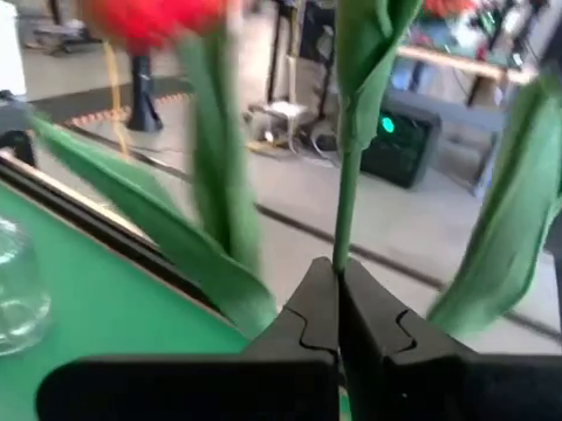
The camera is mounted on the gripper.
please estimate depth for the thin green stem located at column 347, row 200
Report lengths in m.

0.10

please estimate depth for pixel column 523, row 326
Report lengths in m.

1.66

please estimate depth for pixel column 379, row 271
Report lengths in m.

1.82

